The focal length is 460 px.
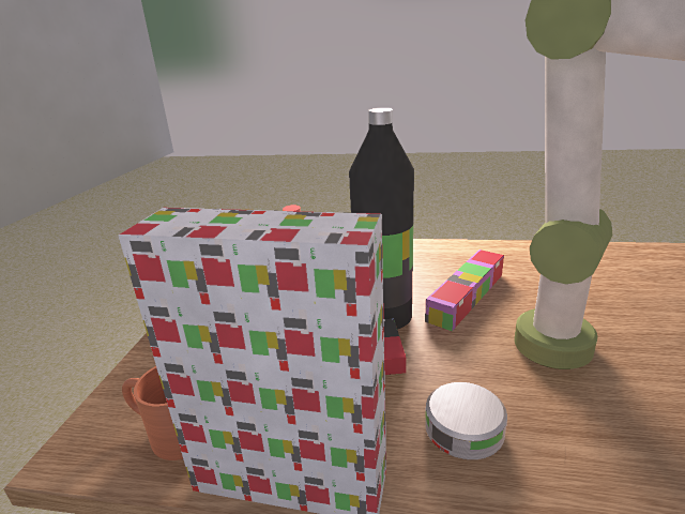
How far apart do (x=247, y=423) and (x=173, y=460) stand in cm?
15.8

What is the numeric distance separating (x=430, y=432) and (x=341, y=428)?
157 mm

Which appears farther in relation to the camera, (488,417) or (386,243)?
(386,243)

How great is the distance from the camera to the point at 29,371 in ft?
6.39

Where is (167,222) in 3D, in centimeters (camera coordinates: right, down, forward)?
(-13.5, -2.7, 35.5)

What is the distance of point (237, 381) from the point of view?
37.7cm

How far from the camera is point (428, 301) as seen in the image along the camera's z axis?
2.233ft

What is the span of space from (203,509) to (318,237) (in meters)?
0.31

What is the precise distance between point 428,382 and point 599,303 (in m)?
0.34

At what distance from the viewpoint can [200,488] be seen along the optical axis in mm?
455

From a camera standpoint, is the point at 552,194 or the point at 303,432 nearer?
the point at 303,432

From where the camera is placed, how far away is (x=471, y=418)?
48.0 cm

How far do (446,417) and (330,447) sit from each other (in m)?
0.15

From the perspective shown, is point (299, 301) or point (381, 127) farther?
point (381, 127)

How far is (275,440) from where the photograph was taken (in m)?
0.40

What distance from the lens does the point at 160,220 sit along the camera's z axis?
36.0cm

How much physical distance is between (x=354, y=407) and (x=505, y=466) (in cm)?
21.0

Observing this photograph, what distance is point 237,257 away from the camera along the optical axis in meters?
0.32

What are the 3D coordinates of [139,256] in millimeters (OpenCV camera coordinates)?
(-151, 0, 342)

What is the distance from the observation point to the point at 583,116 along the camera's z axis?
18.89 inches

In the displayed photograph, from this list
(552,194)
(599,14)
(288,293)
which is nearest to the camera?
(288,293)

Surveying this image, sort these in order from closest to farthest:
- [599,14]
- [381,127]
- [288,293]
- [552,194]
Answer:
[288,293] → [599,14] → [552,194] → [381,127]

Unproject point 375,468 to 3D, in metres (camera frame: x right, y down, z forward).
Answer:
(0.027, 0.177, 0.386)
